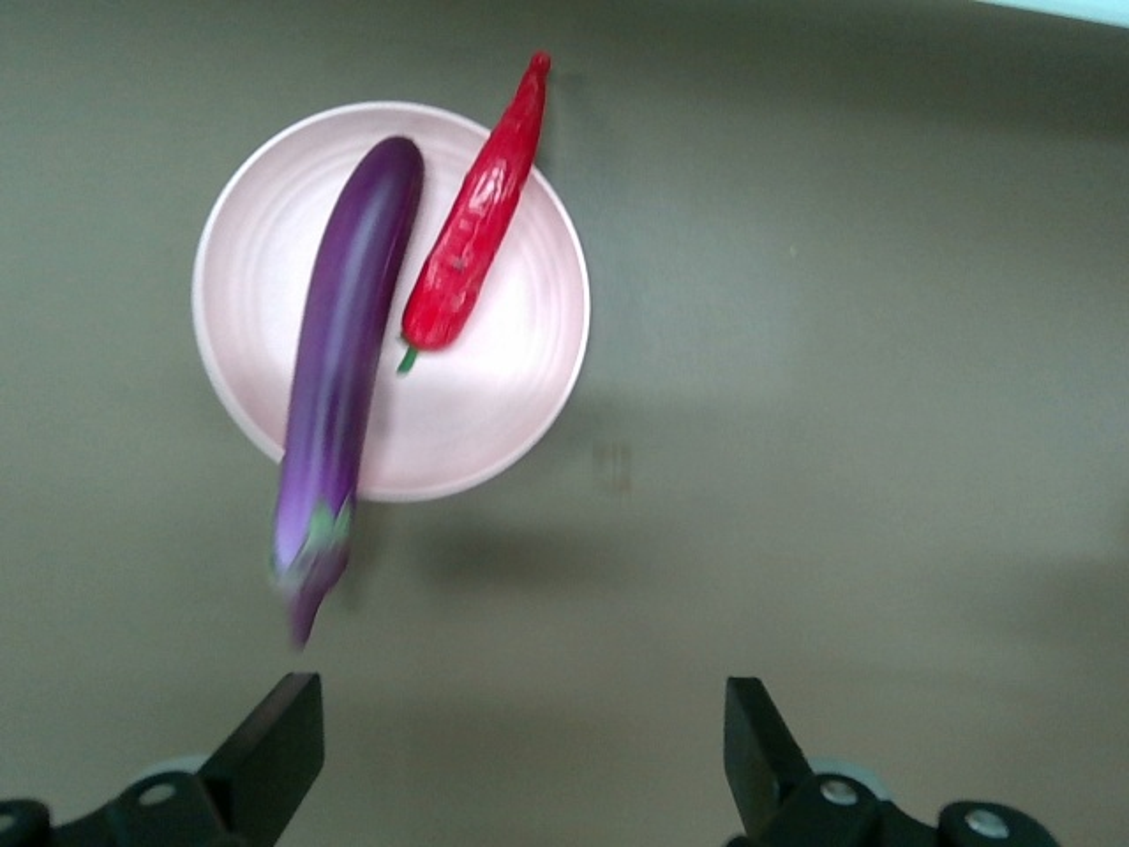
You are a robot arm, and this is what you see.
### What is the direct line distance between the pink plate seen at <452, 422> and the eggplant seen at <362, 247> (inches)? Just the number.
4.1

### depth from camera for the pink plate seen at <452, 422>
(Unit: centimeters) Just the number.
37.5

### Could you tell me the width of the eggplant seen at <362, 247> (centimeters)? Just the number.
3.7

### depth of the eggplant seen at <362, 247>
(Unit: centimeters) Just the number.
32.4

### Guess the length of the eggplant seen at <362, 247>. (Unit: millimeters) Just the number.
233

